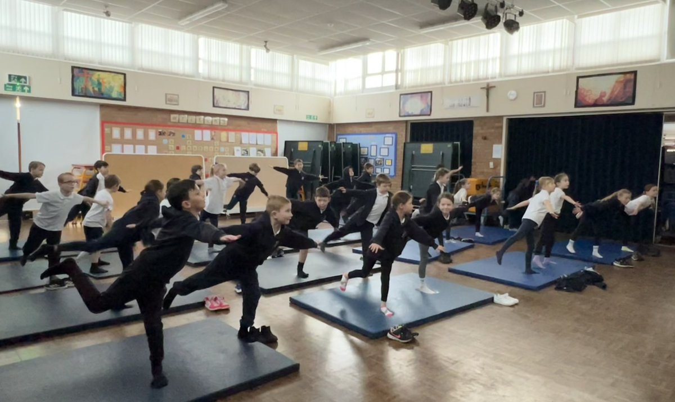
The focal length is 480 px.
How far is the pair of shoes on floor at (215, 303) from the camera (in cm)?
518.0
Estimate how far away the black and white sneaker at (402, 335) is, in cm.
444.1
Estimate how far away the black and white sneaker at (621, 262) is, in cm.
792.8
